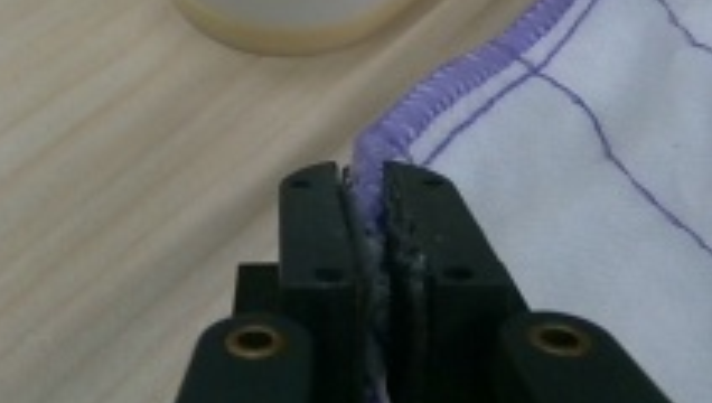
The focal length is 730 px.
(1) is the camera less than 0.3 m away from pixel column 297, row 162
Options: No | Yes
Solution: Yes
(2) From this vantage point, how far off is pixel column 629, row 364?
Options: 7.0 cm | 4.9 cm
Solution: 7.0 cm
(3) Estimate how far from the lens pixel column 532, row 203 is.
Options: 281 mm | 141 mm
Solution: 141 mm
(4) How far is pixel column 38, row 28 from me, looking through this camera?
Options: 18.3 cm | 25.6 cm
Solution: 18.3 cm
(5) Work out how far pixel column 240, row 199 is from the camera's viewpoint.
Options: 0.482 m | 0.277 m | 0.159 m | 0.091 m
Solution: 0.159 m
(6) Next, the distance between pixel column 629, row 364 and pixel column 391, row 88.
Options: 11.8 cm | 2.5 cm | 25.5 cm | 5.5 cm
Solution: 11.8 cm
